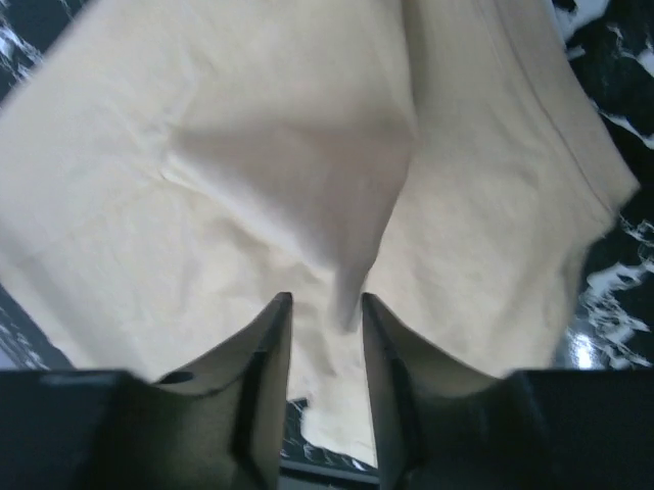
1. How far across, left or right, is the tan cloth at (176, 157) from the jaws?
10.3 centimetres to the left.
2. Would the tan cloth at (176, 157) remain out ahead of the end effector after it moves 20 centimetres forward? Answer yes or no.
No.
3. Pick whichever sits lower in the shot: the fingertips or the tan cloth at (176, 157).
The fingertips.
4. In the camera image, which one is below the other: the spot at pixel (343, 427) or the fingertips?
The spot at pixel (343, 427).
